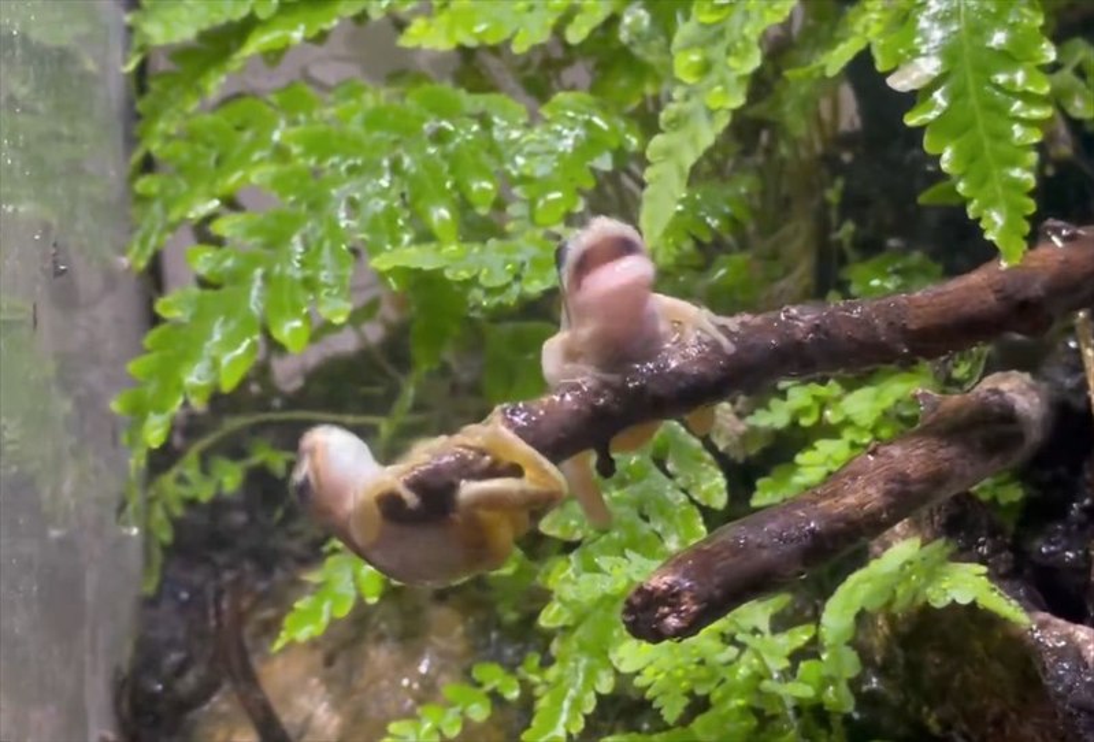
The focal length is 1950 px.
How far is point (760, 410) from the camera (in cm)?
27.2
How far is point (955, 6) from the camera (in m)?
0.244
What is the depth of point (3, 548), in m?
0.261
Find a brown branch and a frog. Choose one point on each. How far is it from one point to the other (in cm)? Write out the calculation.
Brown branch: at (845, 507), depth ≈ 20.9 cm
Frog: at (615, 334), depth ≈ 20.2 cm
Gap across the image ≈ 3.1 cm
Depth gap = 20.9 - 20.2 = 0.7 cm
Total distance = √(gap across the image² + depth gap²) = √(3.1² + 0.7²) = 3.2 cm
